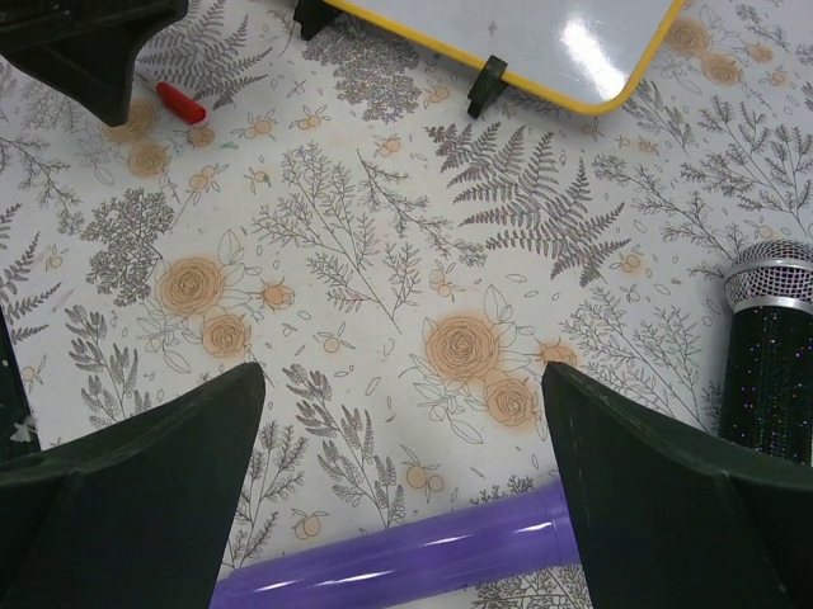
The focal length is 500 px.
Q1. Is the red marker seen at (182, 104) located at the right of the gripper, in this picture?
A1. No.

Q2. How much lateral travel brings the tool tip in line with the purple cylinder seen at (521, 533) in millimeters? Digits only. Positive means right.
A2. +53

Q3. From the tips of the fingers, how far forward along the approach axis is the red marker seen at (182, 104) in millimeters? Digits only.
A3. 255

